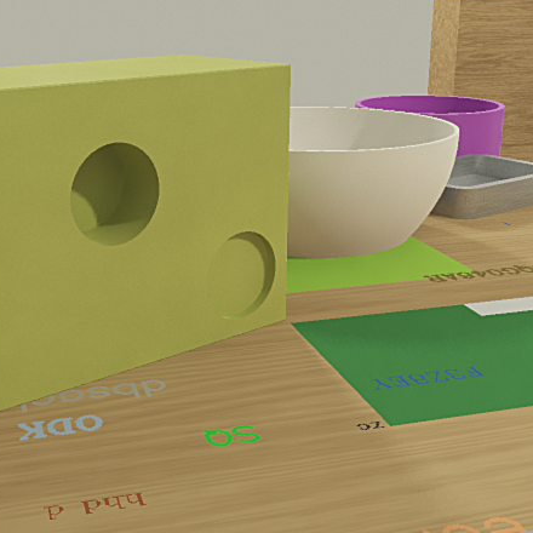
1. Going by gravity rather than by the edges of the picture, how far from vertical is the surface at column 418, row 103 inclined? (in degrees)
0
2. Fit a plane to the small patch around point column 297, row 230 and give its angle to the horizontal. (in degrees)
61
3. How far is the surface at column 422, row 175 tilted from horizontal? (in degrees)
81
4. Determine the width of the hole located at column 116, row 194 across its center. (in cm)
3.4
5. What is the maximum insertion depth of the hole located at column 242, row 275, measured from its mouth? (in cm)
0.4
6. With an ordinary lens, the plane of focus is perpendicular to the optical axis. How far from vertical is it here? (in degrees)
18
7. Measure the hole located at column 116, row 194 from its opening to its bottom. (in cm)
2.2
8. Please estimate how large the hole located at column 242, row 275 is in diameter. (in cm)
3.4
